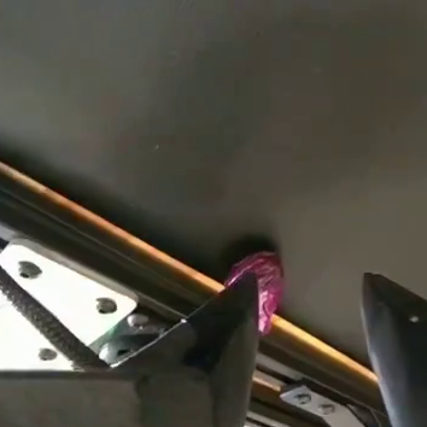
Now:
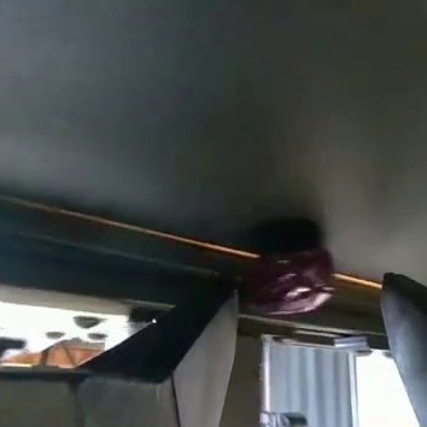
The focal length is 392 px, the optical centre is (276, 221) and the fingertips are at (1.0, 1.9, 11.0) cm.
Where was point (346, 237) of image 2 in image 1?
[291, 261]
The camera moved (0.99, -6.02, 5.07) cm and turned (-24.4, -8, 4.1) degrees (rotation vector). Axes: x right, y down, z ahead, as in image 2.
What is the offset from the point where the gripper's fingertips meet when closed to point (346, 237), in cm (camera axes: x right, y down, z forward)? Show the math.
Match in image 1: (291, 261)
Lens distortion: small
Without the rotation = (291, 261) rotated by (24.4, 8, -4.1) degrees = (346, 85)
Parallax in y = 85 - 237 = -152 px
Pixels from centre = 85 - 221 = -136 px
Depth = (focal length * move down - pixels from centre * move ahead) / parallax = (392 * (-6.02) - (-136) * 5.07) / (-152) = (-2359.84 - (-689.52)) / (-152) = -1670.32 / (-152) = 11.0 cm
Right of the camera = (x - centre x) * depth / focal length = (346 - 276) * 11.0 / 392 = 2.0 cm
Down from the camera = (y - centre y) * depth / focal length = (237 - 221) * 11.0 / 392 = 0.4 cm
From the fingertips = (right, down, depth) - fingertips = (2.0, 0.4, 11.0) - (1.0, 1.9, 11.0) = (1.0, -1.5, 0.0) cm
Is that point where the fingertips would close? maybe
